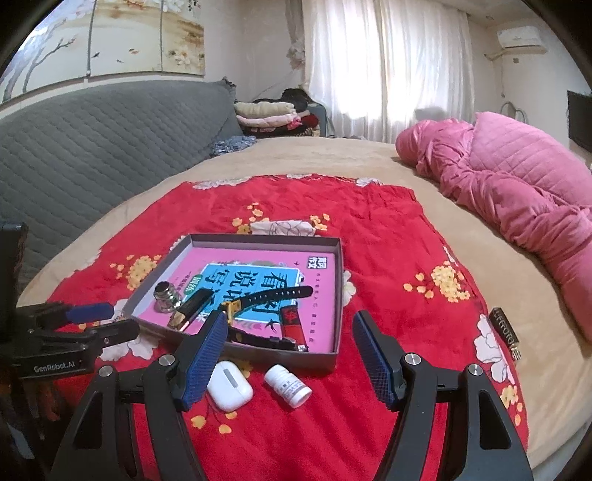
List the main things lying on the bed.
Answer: Shallow box with watches, white earbud case, small white bottle, red cloth, pink quilt
Give me the depth of the earbud case seen at (x=229, y=385). Roughly is fine.
Answer: 8 inches
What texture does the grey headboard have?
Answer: Quilted, with stitched lines
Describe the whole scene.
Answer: A robot's grippers reach over a bed in a bright bedroom. On a red cloth sit a shallow box holding watches, a white case and a small white bottle. A pink quilt is bunched up on the right, and a curtained window is at the back.
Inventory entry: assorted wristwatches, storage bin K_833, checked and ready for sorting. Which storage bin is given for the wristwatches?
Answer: K_833
The point at (x=279, y=384) is less than 10 inches from camera, true? Answer yes or no.
Answer: yes
What distance is the point at (x=361, y=439) from the camera at? Roughly is fine.
Answer: 6 inches
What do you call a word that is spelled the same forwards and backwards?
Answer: It is called a palindrome.
